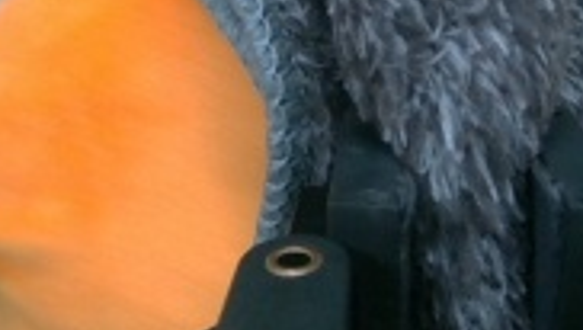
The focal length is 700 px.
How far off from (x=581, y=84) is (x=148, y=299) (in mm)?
72

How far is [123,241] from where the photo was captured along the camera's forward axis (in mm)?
108

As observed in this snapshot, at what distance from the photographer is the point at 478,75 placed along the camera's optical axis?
8.0cm

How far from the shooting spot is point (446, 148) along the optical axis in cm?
8.0

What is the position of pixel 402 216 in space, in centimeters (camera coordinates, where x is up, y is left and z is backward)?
(-0.6, -1.2, -7.5)

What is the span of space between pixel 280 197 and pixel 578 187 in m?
0.039

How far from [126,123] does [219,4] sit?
0.078 feet

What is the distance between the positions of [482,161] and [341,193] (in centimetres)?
1.8

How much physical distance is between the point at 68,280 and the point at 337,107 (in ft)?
0.167

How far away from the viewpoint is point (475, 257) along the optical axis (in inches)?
3.19

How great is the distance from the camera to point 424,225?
8.2 centimetres

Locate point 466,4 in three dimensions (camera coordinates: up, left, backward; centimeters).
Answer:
(1.9, -2.1, -8.0)

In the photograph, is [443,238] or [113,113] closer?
[443,238]

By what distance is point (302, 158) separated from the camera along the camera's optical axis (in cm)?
9.4

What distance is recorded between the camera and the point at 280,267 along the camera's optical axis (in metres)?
0.072

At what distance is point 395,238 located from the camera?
0.246 feet

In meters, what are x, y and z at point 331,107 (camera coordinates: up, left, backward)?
(0.008, -0.006, -0.093)

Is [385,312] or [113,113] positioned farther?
[113,113]

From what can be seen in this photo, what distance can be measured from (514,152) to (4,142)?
0.089 metres

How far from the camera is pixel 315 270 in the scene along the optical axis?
0.070m

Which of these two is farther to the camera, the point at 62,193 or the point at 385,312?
the point at 62,193
